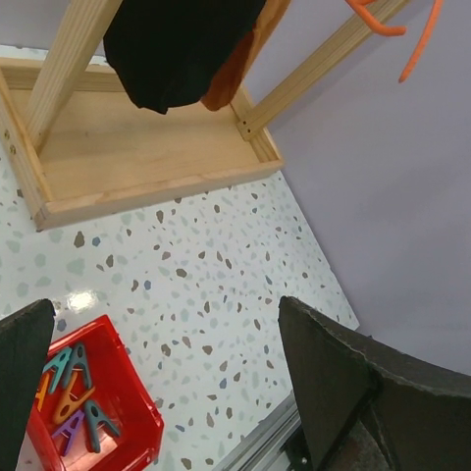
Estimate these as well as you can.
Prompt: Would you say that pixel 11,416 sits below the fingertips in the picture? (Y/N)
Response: Y

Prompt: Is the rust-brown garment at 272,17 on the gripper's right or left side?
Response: Right

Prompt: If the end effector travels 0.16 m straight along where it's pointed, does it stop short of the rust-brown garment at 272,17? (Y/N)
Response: Y

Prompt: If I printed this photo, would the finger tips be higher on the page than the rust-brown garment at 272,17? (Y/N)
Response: N

